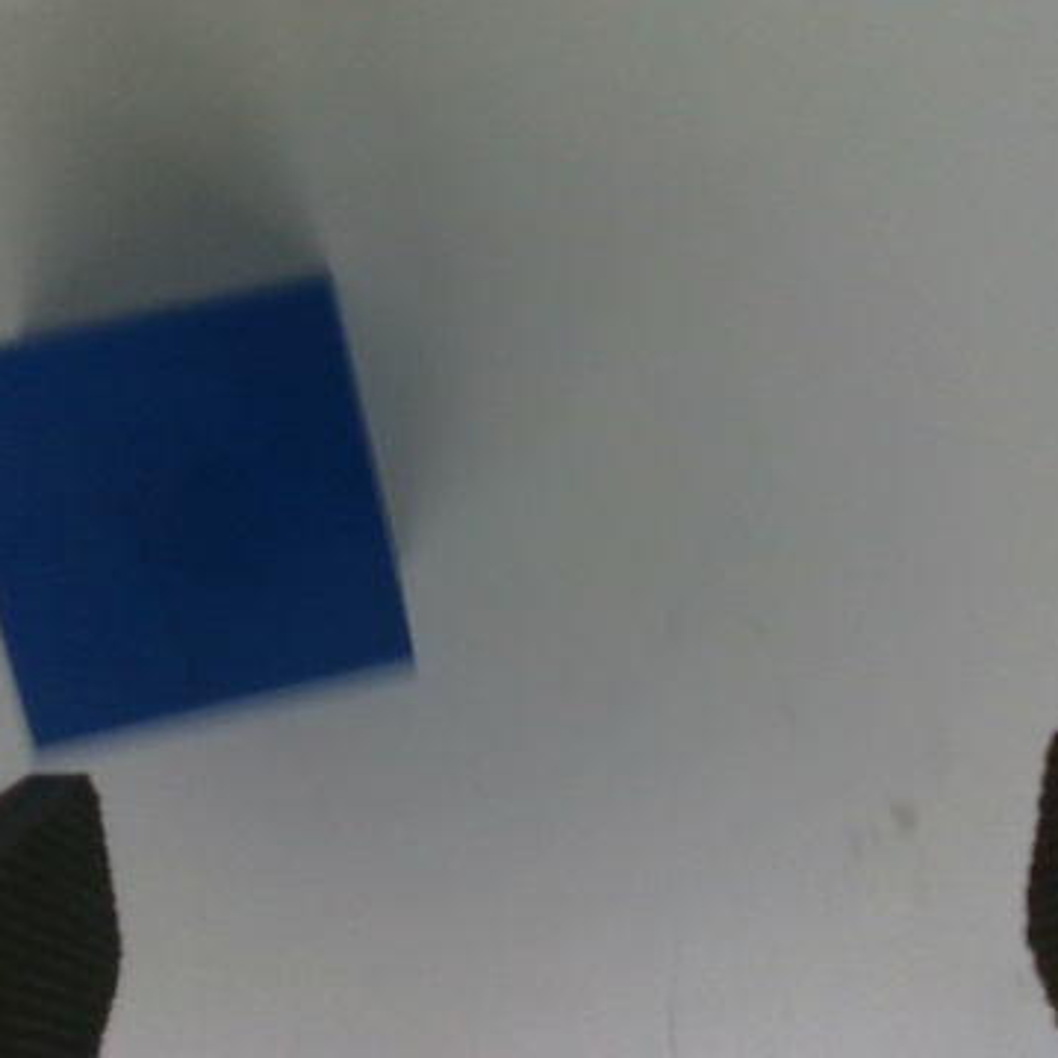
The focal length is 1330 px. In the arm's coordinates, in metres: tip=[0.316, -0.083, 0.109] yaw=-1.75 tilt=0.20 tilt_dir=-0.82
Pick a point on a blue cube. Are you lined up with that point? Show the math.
Blue cube: pixel (154, 440)
Going straight down, the gripper lands at: (464, 560)
Error right in the image ≈ -0.039 m
Error up in the image ≈ 0.032 m
Image right, in the arm's axes = (cos(yaw), sin(yaw)) = (cos(-1.75), sin(-1.75)) = (-0.178, -0.984)
Image up, in the arm's axes = (-sin(yaw), cos(yaw)) = (0.984, -0.178)
Move = error right × image right + error up × image up = -0.039 × (-0.178, -0.984) + 0.032 × (0.984, -0.178) = (0.038, 0.033) m
Goal = tip + move = (0.316, -0.083) + (0.038, 0.033) = (0.354, -0.050) m
Length of the move = √(0.038² + 0.033²) = 0.050 m
Lined up (within 0.02 m)? 0.050 ≥ 0.02, so no
